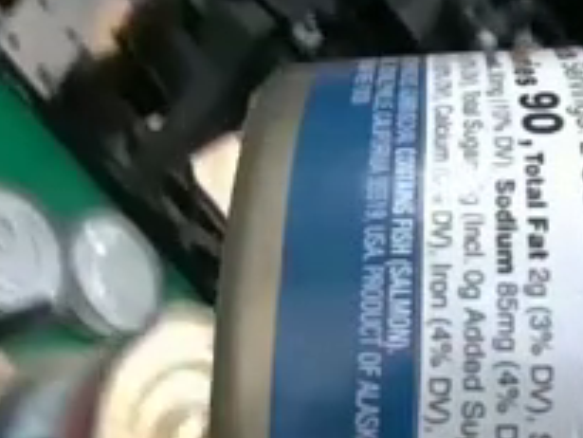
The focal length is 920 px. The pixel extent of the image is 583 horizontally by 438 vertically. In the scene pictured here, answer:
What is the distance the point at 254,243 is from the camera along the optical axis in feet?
0.261

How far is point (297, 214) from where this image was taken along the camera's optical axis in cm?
8.0

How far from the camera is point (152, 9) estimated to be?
2.074 ft

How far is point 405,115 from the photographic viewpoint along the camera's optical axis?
86mm

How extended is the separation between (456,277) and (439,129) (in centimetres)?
1.6

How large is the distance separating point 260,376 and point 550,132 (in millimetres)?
34

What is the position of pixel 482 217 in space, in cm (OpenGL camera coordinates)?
(1.6, 0.0, -7.7)

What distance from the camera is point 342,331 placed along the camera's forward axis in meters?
0.073

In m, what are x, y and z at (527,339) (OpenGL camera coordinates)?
(0.018, -0.009, -0.070)

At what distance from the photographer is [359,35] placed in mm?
364

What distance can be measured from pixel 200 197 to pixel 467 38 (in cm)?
47.1

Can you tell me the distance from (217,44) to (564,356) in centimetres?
31.5

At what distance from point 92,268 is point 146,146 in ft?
0.848

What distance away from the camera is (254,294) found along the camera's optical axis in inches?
3.02

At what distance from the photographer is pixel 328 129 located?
8.6cm

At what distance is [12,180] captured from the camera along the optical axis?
2.080ft

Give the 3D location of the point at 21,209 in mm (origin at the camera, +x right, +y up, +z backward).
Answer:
(-164, 5, -579)
